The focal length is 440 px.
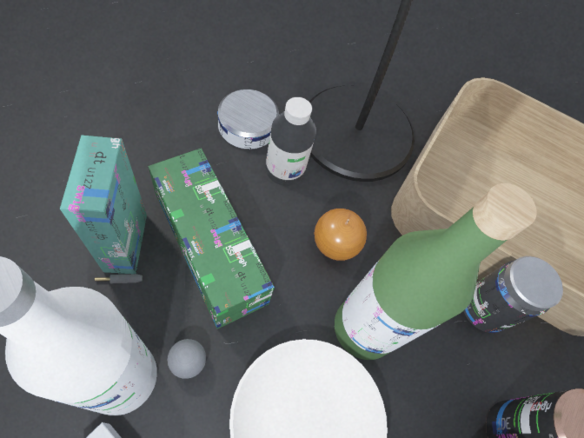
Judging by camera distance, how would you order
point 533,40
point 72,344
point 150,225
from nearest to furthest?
point 72,344
point 150,225
point 533,40

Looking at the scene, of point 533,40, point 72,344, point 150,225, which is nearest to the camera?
point 72,344

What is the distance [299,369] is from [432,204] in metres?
0.294

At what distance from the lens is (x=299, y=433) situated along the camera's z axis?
462 millimetres

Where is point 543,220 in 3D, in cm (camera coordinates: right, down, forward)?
(35.4, 0.2, 63.2)

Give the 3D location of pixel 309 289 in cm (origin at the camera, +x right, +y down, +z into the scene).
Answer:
(2.1, 8.6, 53.9)

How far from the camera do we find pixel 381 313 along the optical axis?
388 millimetres

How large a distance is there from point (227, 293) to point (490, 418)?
31.8cm

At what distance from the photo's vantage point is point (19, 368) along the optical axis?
0.884 ft

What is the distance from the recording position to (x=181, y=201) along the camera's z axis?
49.4 cm

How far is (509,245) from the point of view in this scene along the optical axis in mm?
605

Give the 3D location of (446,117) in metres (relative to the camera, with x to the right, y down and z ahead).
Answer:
(0.203, -0.134, 0.589)

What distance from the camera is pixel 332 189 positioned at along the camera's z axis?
2.005ft

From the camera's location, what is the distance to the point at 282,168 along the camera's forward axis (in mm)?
568

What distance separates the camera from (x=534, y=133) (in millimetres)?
664

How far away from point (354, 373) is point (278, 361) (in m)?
0.083

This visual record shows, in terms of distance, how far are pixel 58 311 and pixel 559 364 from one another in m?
0.554

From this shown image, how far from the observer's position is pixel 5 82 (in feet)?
2.027

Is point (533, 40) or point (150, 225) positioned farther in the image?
point (533, 40)

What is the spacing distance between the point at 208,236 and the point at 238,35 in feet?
1.321

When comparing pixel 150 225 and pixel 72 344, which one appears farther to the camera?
pixel 150 225

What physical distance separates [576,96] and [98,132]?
2.538 feet
